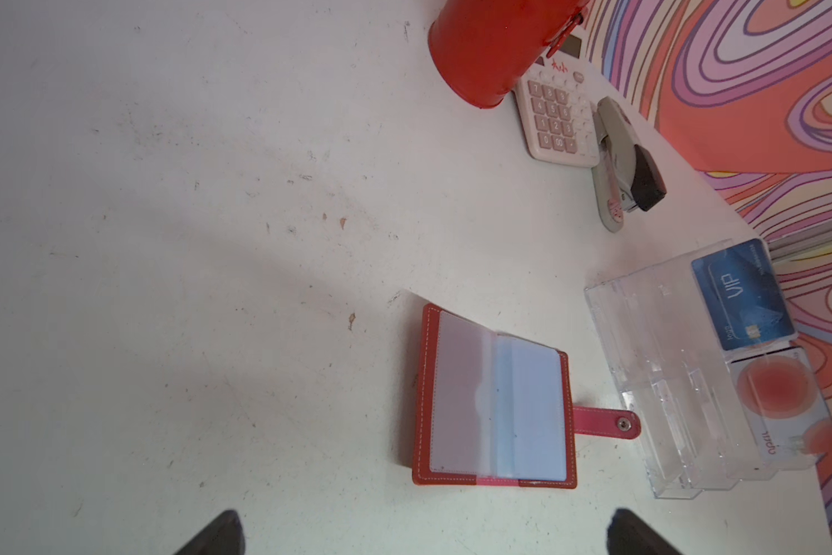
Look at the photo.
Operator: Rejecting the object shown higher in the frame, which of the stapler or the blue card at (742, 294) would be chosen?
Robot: the blue card
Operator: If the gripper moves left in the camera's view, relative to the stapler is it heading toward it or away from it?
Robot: away from it
